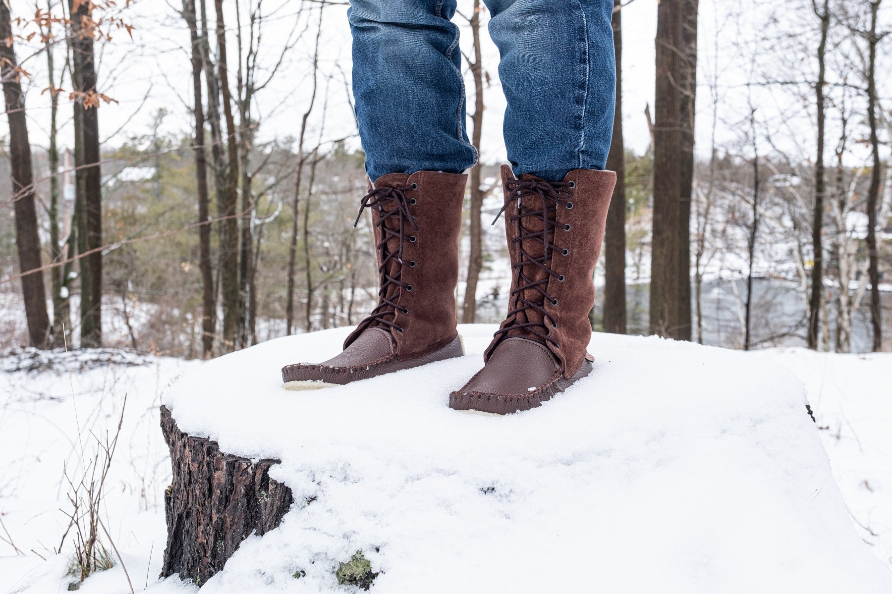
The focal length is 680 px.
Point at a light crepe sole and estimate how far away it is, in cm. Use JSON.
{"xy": [325, 384], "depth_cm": 90.7}
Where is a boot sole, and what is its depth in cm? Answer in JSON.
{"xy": [364, 372], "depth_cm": 94.2}
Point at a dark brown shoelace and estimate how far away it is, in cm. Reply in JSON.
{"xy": [531, 261], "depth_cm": 93.0}
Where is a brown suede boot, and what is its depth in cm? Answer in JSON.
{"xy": [544, 292], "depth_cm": 92.3}
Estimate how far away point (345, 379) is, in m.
0.920
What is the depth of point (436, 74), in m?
0.977
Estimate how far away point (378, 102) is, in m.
0.965
